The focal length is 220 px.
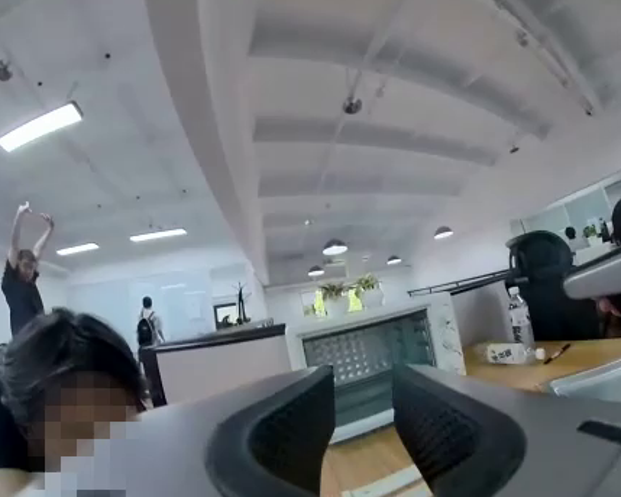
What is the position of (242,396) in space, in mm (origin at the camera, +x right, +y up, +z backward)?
(-29, -56, -75)

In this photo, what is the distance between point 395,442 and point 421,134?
422.4 centimetres

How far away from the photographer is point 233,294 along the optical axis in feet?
15.59

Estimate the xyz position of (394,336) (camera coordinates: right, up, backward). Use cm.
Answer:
(20.4, -22.4, -49.2)

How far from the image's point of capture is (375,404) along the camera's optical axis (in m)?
0.43

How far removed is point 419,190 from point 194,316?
5850 millimetres

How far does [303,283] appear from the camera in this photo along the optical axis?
6254 millimetres

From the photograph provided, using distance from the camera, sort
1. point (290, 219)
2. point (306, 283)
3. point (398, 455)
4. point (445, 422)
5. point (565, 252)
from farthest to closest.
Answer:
point (306, 283)
point (290, 219)
point (565, 252)
point (398, 455)
point (445, 422)

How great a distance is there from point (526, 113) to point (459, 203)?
119.23 inches

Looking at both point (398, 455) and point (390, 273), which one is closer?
point (398, 455)

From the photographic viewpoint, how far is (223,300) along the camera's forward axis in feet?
15.35

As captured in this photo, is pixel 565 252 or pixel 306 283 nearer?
pixel 565 252

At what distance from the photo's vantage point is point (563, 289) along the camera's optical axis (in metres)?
0.39

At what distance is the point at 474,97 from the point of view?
233.6cm

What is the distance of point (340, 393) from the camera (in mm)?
435

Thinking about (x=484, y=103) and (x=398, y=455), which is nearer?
(x=398, y=455)

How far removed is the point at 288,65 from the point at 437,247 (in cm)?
579.7

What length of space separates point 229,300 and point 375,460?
15.997 feet

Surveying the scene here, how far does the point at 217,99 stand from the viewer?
1.17 m

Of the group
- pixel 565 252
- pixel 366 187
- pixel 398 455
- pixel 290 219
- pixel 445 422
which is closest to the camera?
pixel 445 422

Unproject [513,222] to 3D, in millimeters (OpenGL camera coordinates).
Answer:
(5119, 772, -4086)

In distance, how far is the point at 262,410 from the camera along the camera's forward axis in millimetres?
66

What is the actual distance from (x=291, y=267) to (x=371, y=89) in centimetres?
491.9
